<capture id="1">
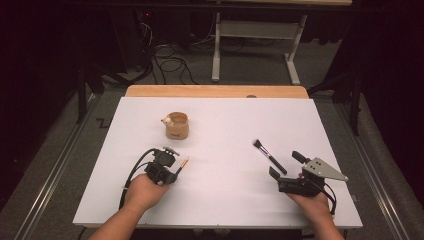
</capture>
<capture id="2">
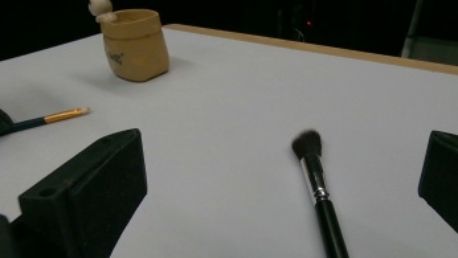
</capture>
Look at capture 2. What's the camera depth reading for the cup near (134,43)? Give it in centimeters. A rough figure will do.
About 35 cm.
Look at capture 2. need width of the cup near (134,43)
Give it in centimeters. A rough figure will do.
About 7 cm.
